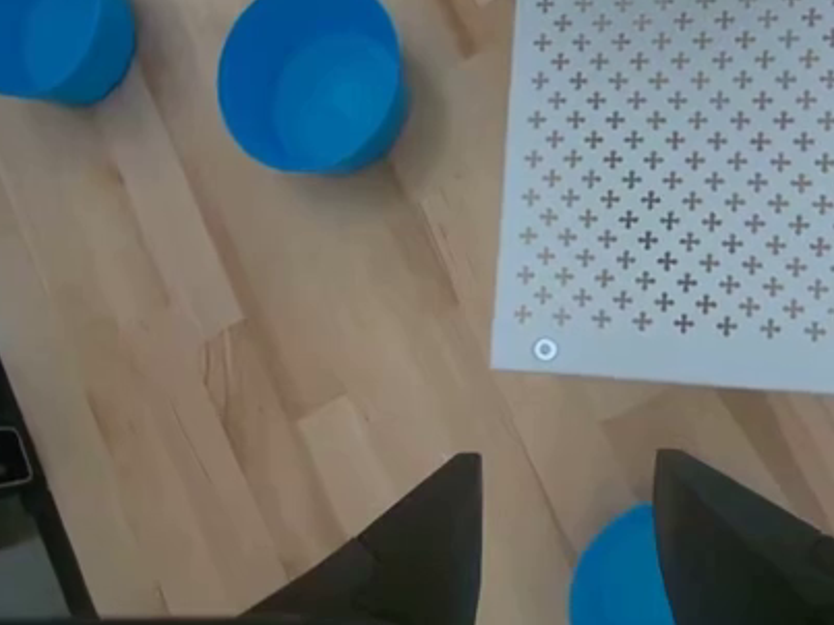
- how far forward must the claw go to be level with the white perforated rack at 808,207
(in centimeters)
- Looks like 16.2 cm.
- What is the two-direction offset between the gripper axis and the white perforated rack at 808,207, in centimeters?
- It's 10.3 cm right and 2.3 cm up.
